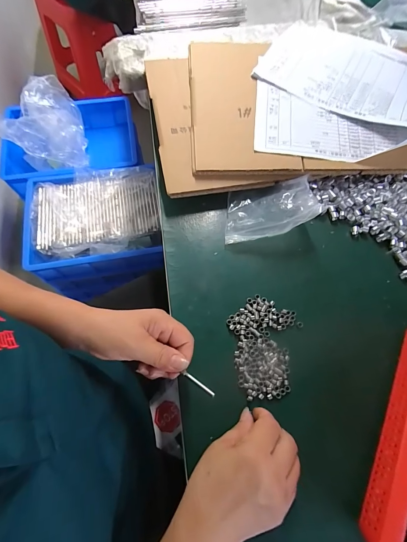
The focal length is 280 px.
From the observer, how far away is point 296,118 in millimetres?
462

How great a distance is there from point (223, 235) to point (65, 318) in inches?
9.43

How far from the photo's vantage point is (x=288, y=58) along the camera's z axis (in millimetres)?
495

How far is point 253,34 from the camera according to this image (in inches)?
22.51

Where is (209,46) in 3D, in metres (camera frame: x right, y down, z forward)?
(0.011, -0.415, 0.522)

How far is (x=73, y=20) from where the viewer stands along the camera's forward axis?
3.924 ft

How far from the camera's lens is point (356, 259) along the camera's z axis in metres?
0.430

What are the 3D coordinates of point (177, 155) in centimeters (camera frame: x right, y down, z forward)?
(-4.1, -18.3, 44.6)

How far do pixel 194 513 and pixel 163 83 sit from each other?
60.4 centimetres

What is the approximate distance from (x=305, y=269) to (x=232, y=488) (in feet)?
0.948

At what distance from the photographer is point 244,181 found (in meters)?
0.433

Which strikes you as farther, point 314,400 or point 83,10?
point 83,10

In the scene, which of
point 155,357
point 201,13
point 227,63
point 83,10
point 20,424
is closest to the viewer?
point 20,424

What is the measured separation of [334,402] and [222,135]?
0.425 meters

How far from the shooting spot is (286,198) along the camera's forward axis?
39.4cm

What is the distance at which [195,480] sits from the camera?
0.264m

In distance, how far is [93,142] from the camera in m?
1.116

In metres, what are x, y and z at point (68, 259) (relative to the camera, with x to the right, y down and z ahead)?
(-0.377, -0.032, 0.787)

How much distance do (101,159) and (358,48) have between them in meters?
0.954

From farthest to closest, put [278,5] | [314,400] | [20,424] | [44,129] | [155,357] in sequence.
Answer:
[44,129]
[278,5]
[314,400]
[155,357]
[20,424]

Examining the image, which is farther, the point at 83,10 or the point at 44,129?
the point at 83,10

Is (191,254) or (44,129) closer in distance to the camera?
(191,254)

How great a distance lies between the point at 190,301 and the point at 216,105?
0.334 metres
